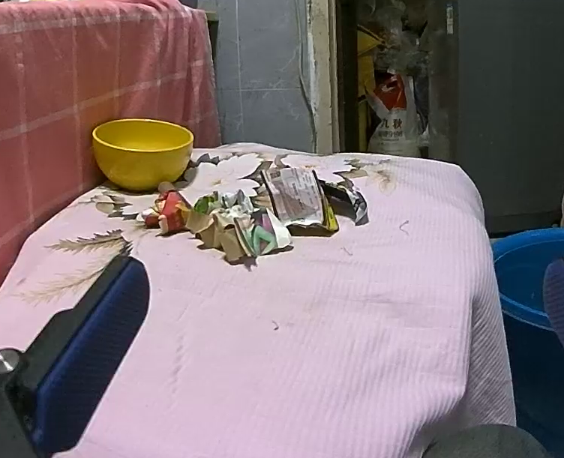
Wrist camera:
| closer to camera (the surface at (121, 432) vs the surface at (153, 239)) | the surface at (121, 432) |
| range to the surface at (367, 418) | 24.5 centimetres |
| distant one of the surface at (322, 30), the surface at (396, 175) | the surface at (322, 30) |
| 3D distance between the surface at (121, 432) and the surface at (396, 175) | 41.1 centimetres |
